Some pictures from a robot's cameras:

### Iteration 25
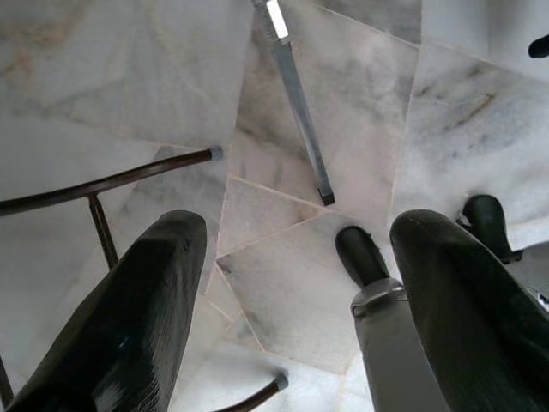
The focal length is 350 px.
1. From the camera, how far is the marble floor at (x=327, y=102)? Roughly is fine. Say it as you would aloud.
Twenty-five inches.
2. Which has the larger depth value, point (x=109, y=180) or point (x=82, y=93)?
Point (x=82, y=93).
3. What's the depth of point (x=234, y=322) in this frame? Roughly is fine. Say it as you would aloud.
Twenty-seven inches.
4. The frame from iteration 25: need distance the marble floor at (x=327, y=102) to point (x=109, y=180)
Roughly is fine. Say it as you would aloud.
Sixteen inches.

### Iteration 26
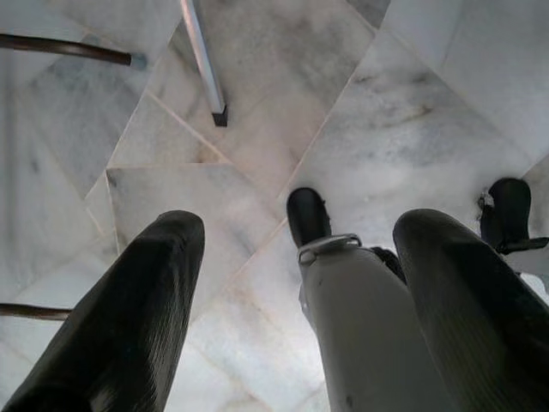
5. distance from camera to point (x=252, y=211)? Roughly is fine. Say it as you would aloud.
Twenty-five inches.
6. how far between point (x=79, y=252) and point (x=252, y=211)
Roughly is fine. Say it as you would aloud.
Fourteen inches.
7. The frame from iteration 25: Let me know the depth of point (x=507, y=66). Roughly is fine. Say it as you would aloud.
Twenty-four inches.
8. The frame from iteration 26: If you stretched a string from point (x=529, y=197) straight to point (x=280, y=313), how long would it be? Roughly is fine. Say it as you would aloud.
Nineteen inches.
